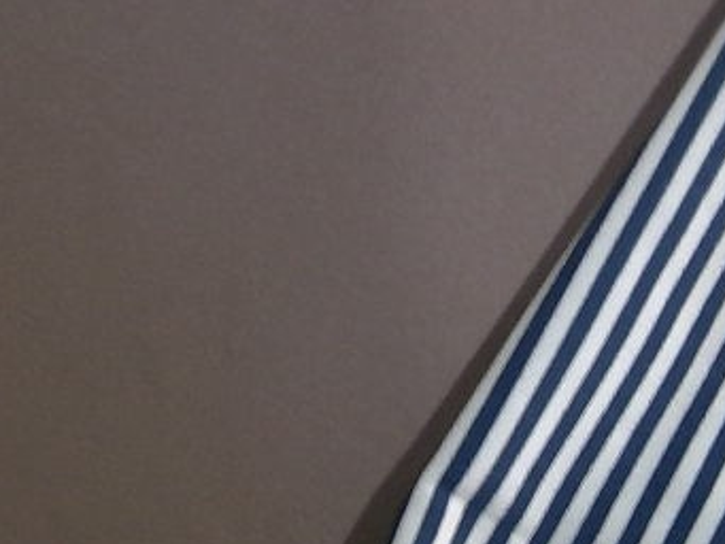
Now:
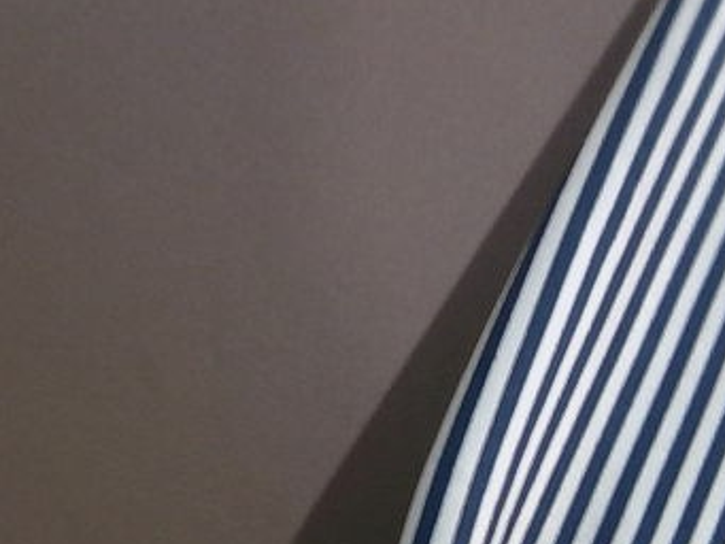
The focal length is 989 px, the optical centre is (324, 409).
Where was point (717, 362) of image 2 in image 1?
out of view
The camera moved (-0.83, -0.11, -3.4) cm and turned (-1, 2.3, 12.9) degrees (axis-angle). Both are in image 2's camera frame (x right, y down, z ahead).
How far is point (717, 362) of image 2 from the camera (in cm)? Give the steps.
In image 1: out of view, so can't triangulate
Depth by eye ≈ 20.4 cm
